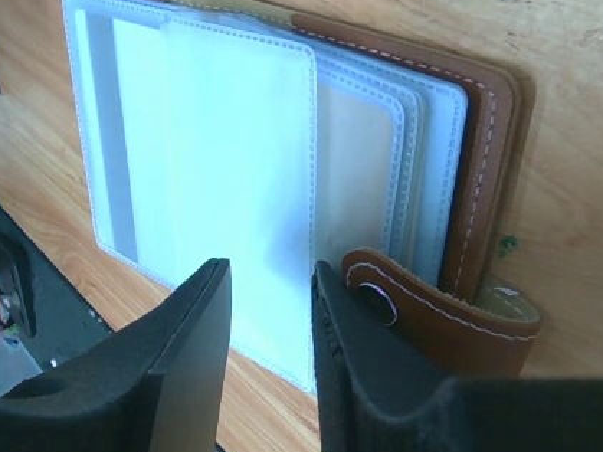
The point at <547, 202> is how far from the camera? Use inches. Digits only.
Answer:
4.4
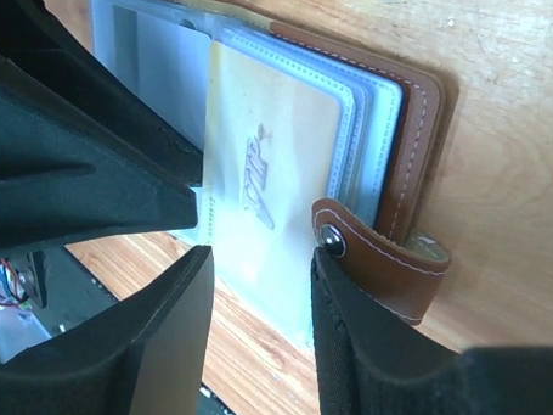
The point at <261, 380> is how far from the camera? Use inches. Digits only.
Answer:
9.0
